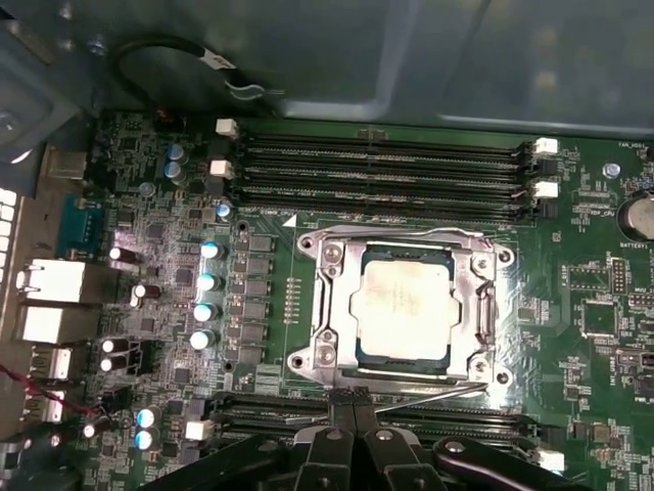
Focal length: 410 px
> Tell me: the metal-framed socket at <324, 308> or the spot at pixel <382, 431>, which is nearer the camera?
the spot at pixel <382, 431>
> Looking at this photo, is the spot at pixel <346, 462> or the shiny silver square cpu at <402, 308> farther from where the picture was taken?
the shiny silver square cpu at <402, 308>
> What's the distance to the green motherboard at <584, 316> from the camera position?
18.8 centimetres
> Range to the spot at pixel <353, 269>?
18.7 centimetres
